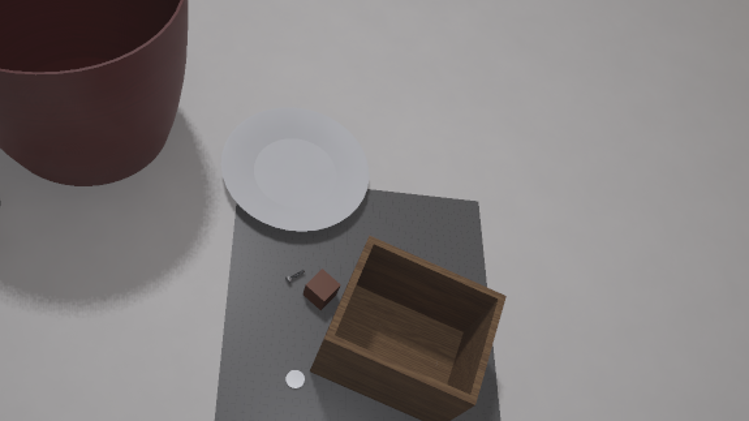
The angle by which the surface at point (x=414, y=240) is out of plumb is 90 deg.
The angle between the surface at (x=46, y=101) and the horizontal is 88 deg.
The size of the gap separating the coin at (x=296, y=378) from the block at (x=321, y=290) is 76 mm.
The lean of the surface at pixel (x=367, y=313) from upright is 90 deg.
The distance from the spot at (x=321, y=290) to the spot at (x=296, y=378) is 101 mm.
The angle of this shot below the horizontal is 57 deg.
